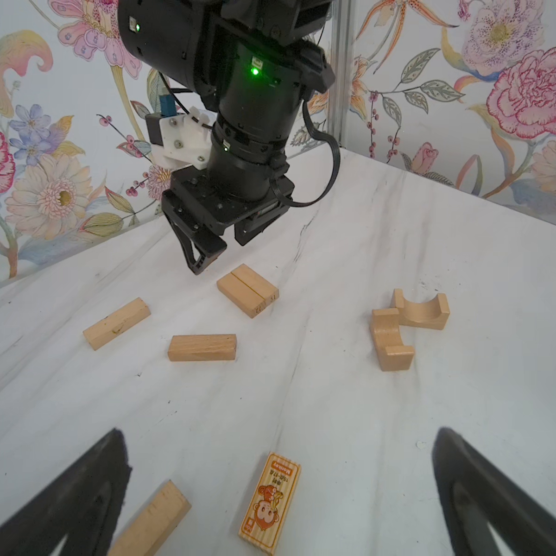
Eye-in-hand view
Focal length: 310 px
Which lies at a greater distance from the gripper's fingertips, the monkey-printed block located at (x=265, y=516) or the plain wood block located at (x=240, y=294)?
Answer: the plain wood block
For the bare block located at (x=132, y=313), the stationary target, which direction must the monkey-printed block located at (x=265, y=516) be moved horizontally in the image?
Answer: left
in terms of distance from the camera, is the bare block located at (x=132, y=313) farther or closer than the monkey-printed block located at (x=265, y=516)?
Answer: farther
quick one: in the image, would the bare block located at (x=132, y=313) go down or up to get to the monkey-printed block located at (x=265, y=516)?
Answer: down
